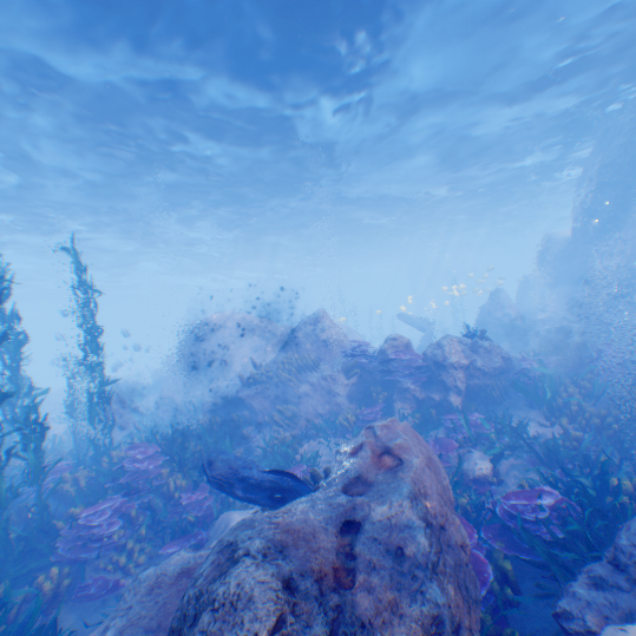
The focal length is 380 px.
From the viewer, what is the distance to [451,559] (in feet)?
14.3

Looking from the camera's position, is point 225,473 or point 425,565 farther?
point 225,473

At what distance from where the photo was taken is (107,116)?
48.3 ft

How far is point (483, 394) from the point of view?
11.3m

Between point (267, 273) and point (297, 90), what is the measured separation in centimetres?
4217

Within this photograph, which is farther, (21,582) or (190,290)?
(190,290)

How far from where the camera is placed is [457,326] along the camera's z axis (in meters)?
39.9

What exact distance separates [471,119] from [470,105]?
1313mm

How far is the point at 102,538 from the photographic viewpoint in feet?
26.5

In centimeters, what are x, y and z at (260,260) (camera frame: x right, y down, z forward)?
(-674, -678, 4547)

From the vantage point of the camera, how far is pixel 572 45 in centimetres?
1301

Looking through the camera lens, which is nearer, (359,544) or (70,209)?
(359,544)

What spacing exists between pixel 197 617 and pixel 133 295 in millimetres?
67537

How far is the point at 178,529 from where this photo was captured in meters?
8.55

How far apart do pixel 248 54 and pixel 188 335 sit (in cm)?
1591

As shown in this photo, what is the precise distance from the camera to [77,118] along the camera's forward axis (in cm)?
1472

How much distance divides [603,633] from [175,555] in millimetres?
5542

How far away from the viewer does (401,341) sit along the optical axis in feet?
40.0

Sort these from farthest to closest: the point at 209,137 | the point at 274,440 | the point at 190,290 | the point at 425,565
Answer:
the point at 190,290 > the point at 209,137 > the point at 274,440 > the point at 425,565

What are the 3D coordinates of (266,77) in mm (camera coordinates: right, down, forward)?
(-1736, -8206, 13316)

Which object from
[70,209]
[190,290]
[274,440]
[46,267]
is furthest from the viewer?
[190,290]

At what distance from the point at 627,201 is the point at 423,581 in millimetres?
22147

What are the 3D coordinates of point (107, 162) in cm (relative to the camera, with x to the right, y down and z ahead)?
(-964, -715, 1824)
